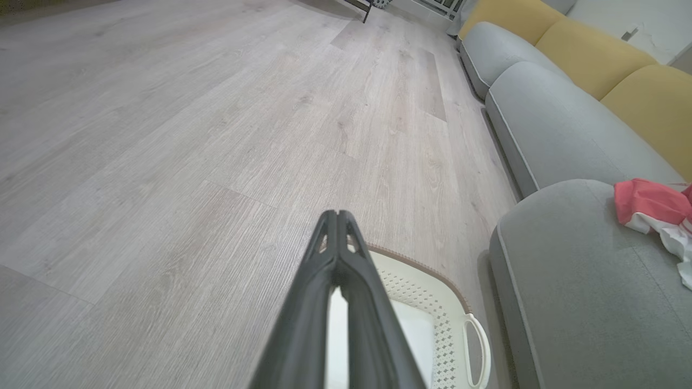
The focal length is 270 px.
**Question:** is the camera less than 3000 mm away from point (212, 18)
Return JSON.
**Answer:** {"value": true}

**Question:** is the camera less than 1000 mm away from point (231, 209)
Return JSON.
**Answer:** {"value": true}

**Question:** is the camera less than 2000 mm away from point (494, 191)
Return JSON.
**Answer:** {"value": true}

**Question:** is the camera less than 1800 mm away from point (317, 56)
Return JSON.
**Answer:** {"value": true}

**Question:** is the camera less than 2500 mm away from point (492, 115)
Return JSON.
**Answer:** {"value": true}

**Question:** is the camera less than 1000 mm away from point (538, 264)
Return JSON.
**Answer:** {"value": true}

